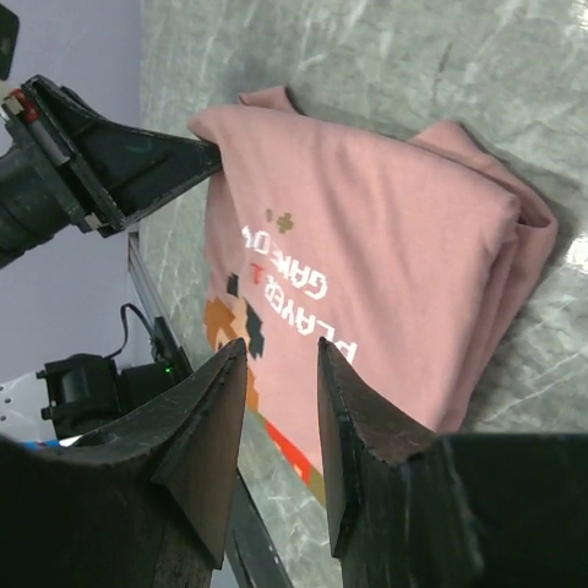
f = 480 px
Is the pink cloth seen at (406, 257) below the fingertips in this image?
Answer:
No.
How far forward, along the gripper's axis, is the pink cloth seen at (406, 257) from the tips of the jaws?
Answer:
0.046 m ahead.
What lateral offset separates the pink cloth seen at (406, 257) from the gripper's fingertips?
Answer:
It's 0.046 m to the right.
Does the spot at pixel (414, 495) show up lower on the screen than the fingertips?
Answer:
Yes.
